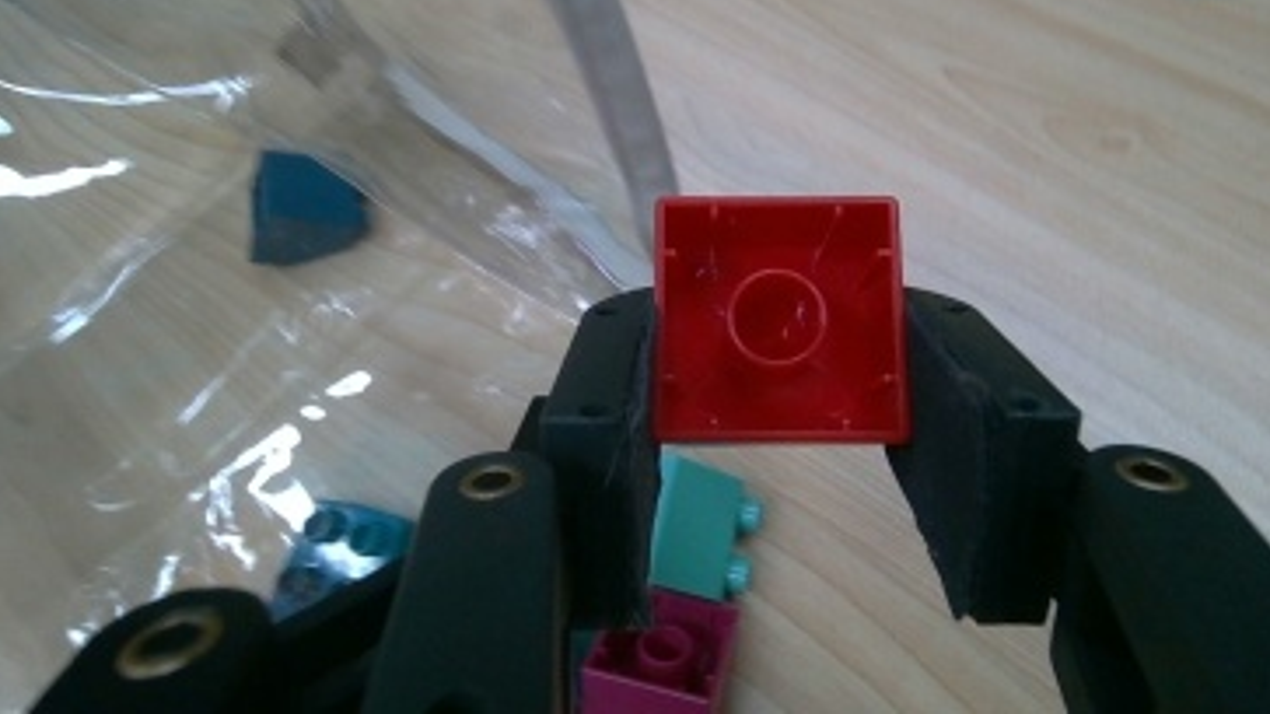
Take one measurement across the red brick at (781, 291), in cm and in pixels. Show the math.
True size ≈ 3.1 cm
Opposite edges: (781, 197), (781, 439)
Size in the image = 439 − 197 = 242 px
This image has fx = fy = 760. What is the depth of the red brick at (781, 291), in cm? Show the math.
Distance from the camera = focal length × true size ÷ size in the image = 760 × 3.1 ÷ 242 = 9.7 cm
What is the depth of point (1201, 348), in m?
0.22
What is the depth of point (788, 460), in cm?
22.0
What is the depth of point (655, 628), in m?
0.19
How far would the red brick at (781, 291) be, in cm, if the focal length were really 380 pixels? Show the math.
Distance from the camera = focal length × true size ÷ size in the image = 380 × 3.1 ÷ 242 = 4.9 cm
